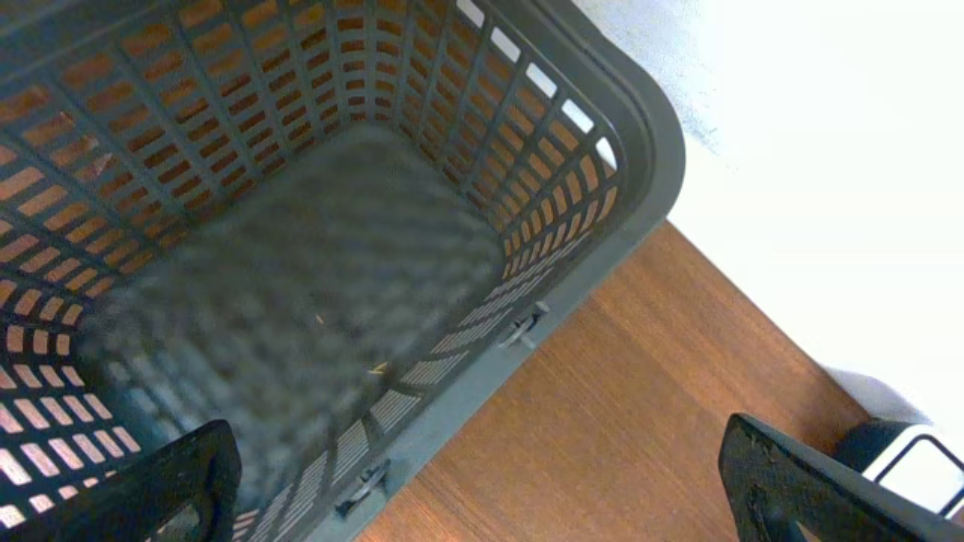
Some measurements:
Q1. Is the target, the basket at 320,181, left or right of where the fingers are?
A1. Should be left.

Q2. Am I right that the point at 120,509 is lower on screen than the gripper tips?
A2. Yes.

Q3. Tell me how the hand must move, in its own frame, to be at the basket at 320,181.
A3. It's 16.5 centimeters left, 6.2 centimeters down and 40.9 centimeters forward.

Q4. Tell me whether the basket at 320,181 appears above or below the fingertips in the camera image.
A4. The basket at 320,181 appears above the fingertips in the camera image.

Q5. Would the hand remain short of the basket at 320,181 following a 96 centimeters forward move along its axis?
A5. no

